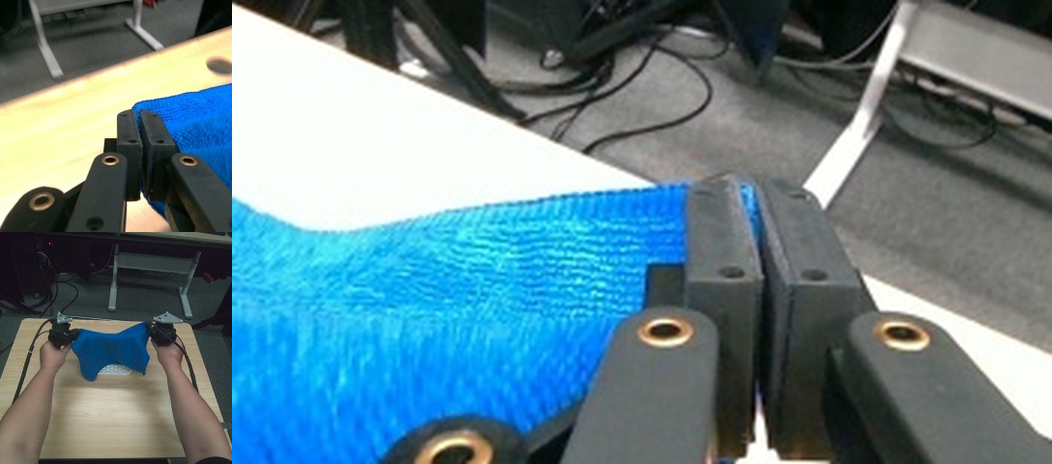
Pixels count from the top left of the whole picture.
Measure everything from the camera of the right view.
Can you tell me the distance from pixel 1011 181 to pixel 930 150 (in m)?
0.204

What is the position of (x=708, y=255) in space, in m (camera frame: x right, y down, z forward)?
(0.009, 0.003, 0.086)

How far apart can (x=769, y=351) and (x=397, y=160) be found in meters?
0.335

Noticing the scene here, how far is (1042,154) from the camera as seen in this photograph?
5.318 feet

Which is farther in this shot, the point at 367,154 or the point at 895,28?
the point at 895,28

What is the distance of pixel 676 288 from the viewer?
0.092 meters

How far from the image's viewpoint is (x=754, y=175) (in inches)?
56.42

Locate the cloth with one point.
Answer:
(340, 345)

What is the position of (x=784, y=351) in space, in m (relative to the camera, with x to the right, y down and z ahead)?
(0.018, 0.015, 0.081)

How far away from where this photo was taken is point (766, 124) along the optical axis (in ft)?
5.206

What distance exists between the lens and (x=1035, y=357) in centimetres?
31.6

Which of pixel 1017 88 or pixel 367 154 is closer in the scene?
pixel 367 154

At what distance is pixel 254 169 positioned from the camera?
360 millimetres

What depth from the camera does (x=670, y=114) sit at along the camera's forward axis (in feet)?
5.142

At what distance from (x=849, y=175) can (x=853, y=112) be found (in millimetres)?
289

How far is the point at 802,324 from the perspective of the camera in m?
0.078

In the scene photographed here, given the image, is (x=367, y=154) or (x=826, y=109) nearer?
(x=367, y=154)

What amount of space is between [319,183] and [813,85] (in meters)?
1.583
